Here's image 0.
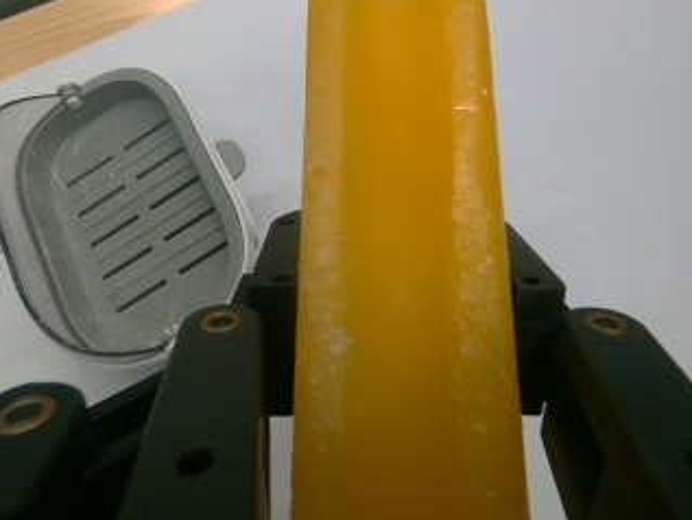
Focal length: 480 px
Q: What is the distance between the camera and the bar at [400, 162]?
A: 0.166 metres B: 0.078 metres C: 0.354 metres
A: B: 0.078 metres
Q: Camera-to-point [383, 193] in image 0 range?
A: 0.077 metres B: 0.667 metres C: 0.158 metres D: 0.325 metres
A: A: 0.077 metres
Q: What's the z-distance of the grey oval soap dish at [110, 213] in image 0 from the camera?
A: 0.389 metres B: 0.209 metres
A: B: 0.209 metres
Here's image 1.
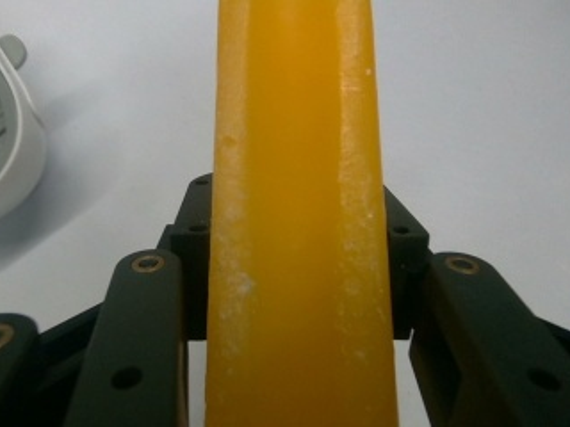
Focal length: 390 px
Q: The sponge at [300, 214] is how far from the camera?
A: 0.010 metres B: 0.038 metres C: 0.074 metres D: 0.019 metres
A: C: 0.074 metres
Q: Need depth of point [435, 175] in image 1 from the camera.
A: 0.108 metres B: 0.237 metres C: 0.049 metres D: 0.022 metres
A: B: 0.237 metres
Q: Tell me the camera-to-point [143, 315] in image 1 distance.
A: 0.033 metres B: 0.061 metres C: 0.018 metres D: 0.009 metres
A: B: 0.061 metres
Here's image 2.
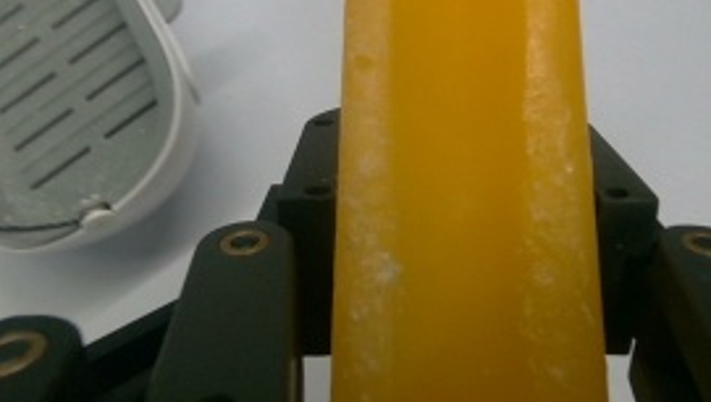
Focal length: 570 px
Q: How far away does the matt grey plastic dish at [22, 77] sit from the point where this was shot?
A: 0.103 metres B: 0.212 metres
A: B: 0.212 metres
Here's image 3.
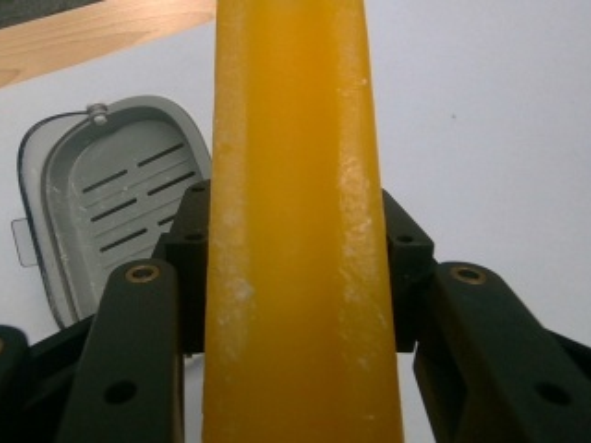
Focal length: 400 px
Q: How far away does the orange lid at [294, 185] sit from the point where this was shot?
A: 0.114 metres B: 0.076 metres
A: B: 0.076 metres
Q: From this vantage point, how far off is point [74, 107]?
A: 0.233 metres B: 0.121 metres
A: A: 0.233 metres
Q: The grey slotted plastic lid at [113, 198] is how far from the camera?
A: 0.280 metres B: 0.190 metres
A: B: 0.190 metres
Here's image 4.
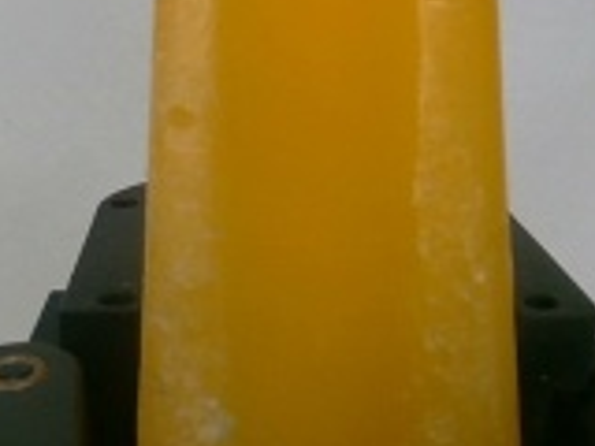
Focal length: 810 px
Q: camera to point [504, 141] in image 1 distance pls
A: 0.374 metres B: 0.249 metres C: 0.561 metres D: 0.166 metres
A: B: 0.249 metres
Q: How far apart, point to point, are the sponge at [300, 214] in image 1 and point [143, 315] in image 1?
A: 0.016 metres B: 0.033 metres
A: B: 0.033 metres
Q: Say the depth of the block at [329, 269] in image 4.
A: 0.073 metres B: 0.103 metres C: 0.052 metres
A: A: 0.073 metres
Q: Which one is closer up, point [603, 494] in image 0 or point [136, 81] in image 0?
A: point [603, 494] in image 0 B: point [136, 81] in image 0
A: A: point [603, 494] in image 0
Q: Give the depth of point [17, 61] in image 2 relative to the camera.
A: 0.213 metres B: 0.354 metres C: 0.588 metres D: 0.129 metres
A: A: 0.213 metres
